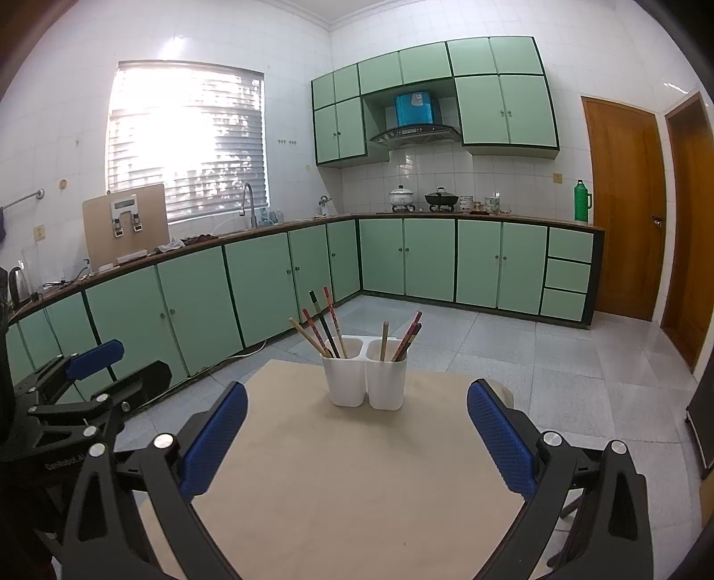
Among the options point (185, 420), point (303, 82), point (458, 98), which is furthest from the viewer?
point (303, 82)

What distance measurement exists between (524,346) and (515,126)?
5.231 feet

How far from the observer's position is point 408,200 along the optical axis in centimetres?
235.4

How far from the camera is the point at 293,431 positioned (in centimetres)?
44.1

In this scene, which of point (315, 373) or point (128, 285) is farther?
point (128, 285)

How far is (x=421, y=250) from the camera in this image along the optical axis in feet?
7.237

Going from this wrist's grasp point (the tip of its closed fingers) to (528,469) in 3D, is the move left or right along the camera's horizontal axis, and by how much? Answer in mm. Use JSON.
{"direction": "right", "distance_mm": 54}

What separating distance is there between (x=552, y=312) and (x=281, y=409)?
2039 millimetres

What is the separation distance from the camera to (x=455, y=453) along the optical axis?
1.196 ft

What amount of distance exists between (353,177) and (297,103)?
1.078 m

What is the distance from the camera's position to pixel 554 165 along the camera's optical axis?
67.03 inches

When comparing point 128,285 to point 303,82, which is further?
point 303,82

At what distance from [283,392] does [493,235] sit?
6.084 feet

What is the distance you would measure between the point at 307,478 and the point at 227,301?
1.391m

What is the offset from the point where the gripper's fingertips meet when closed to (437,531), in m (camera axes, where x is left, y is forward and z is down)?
(-0.099, 0.114, 0.247)

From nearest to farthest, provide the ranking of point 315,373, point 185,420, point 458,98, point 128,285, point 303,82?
point 315,373 < point 128,285 < point 185,420 < point 458,98 < point 303,82

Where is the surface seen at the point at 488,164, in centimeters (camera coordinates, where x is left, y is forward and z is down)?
(-119.8, 205.8, -127.1)

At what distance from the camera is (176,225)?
1605 mm

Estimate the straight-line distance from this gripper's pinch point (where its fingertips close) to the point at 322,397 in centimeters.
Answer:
43.6

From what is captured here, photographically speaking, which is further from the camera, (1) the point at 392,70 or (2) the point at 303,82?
(2) the point at 303,82

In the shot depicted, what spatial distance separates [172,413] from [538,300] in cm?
250.3

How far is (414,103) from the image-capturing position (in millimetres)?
1952

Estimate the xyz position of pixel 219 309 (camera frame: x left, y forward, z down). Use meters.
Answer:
(0.810, 1.475, 0.032)

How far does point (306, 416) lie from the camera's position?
0.478 m

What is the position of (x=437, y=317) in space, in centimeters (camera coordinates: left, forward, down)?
(-62.1, 205.2, 10.7)

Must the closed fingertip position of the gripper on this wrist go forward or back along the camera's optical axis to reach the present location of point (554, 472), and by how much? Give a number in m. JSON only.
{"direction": "back", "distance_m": 0.075}

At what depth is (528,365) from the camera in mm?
1327
